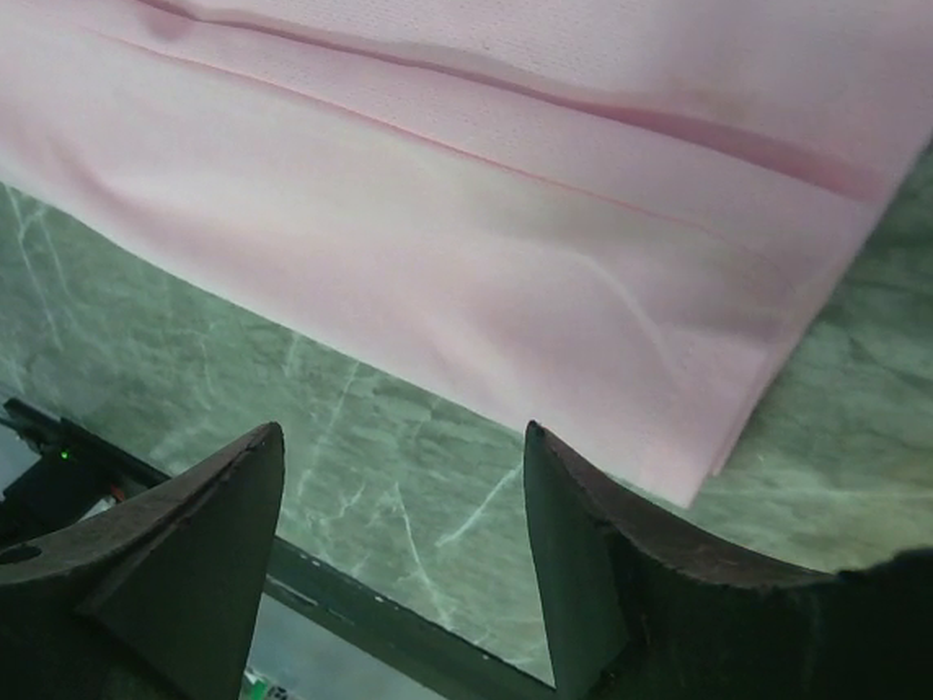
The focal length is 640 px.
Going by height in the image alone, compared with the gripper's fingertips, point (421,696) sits lower.
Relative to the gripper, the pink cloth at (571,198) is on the right.
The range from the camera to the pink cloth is 16.1 cm.
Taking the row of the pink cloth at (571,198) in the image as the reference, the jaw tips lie below it.
